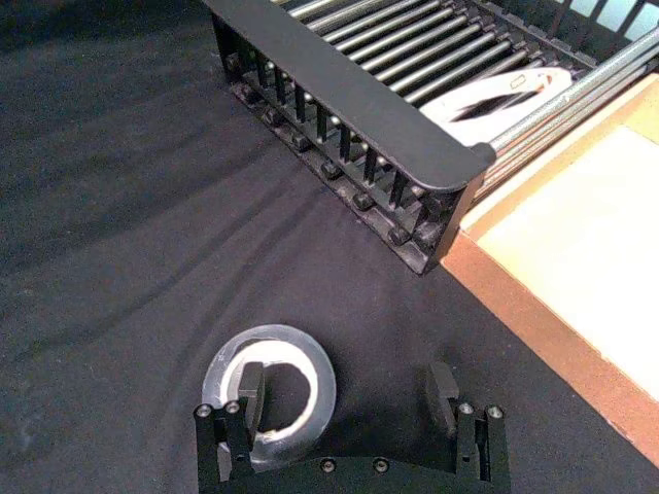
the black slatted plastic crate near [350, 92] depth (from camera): 18.7 cm.
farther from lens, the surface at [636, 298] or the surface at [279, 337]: The surface at [636, 298].
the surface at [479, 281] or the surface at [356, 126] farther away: The surface at [479, 281].
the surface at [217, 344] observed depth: 21.4 cm.
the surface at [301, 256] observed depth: 24.1 cm.
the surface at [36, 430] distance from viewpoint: 19.2 cm.
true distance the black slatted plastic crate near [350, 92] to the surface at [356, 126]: 2.3 cm.
